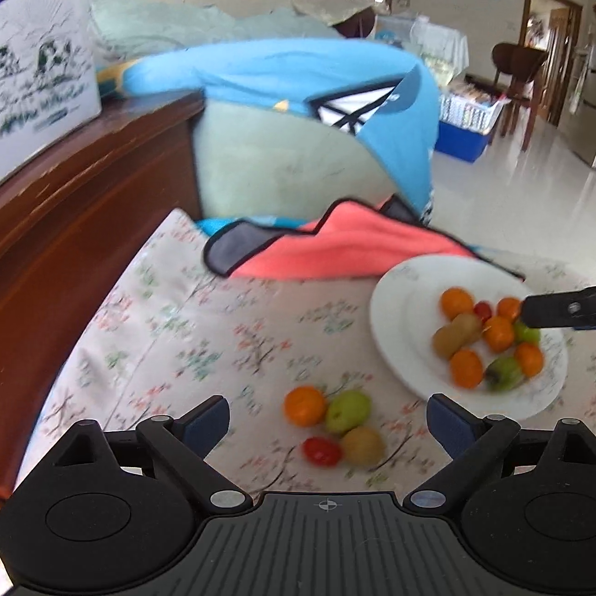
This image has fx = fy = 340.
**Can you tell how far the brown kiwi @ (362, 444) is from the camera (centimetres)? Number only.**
21.2

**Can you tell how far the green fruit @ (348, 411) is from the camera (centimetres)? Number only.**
22.8

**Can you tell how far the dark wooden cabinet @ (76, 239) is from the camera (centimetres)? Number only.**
22.5

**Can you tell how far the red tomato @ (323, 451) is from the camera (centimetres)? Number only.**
21.5

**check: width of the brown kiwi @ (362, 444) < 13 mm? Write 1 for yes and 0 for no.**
0

